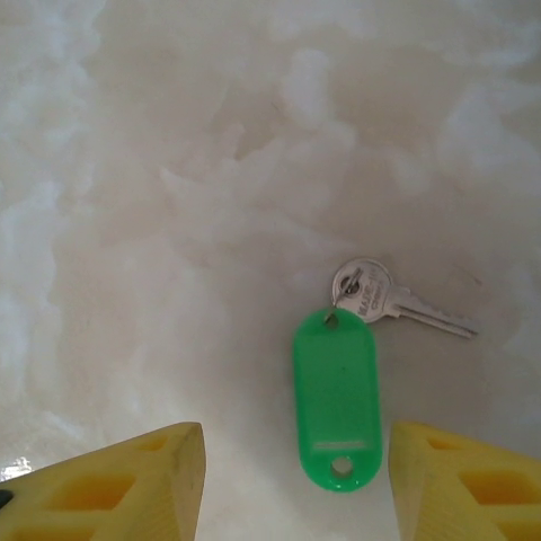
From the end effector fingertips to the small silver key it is 2.0 inches.
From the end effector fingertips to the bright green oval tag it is 1.1 inches.
